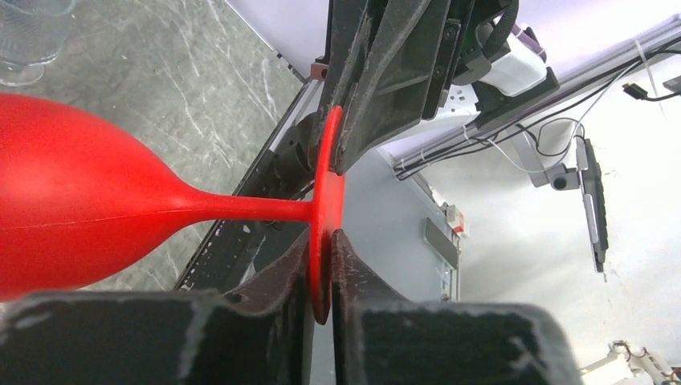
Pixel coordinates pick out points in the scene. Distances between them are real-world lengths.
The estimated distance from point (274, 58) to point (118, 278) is 18.8 inches.
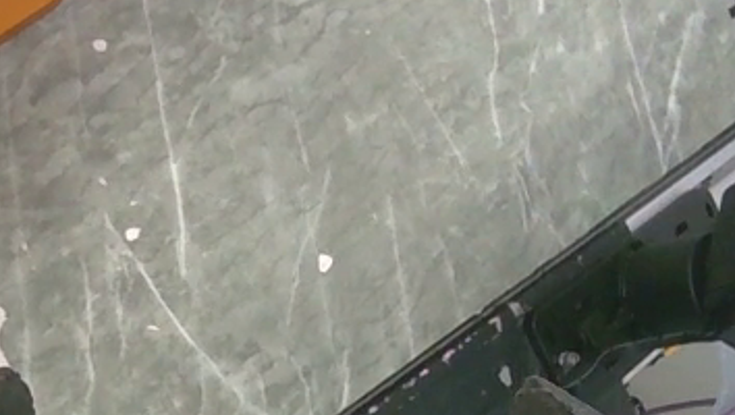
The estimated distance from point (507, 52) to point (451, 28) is 1.7 inches.
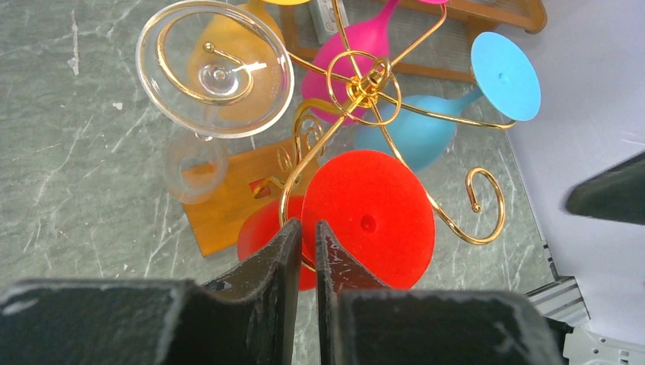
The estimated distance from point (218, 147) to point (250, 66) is 13.5 inches.
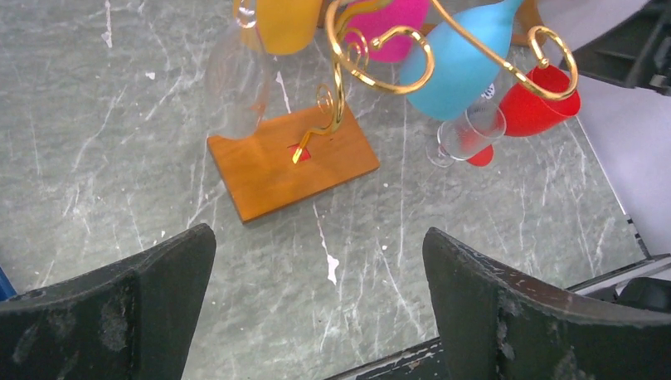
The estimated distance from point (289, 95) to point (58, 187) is 12.4 inches.
